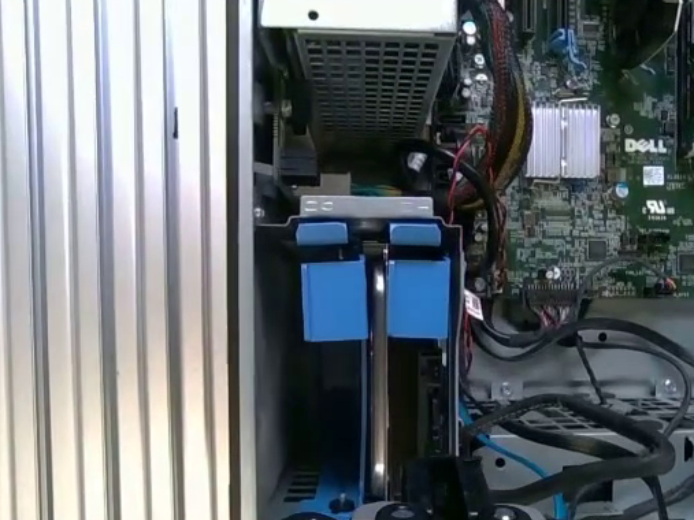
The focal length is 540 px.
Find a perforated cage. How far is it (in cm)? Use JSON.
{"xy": [375, 82], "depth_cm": 21.1}
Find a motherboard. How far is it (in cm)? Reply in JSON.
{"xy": [659, 175], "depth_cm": 32.8}
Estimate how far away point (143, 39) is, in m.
0.32
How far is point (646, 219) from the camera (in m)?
0.33
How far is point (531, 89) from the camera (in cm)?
31.9
